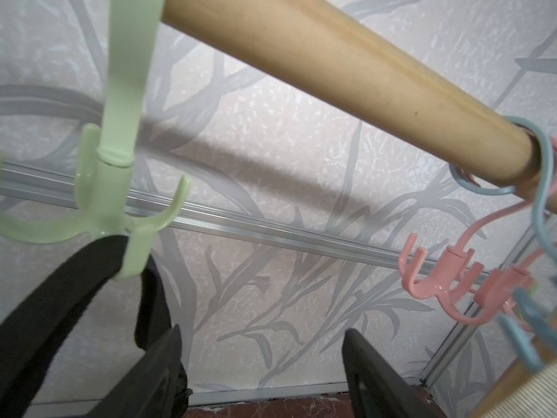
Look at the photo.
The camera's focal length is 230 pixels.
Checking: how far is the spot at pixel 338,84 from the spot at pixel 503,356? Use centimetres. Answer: Approximately 95.0 cm.
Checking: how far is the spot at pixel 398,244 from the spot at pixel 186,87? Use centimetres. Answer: Approximately 51.2 cm.
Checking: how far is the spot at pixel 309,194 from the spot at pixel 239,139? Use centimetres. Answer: Approximately 15.3 cm.
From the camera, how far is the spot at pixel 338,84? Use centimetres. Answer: Approximately 9.4 cm.
